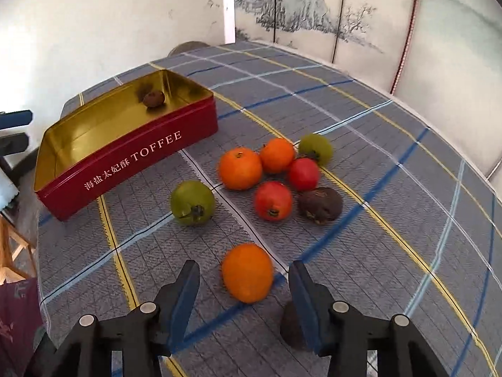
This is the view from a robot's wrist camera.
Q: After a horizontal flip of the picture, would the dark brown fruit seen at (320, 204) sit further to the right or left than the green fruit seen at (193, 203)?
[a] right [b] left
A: [b] left
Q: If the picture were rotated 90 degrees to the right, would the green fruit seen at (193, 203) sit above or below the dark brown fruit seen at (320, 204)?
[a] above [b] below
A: [a] above
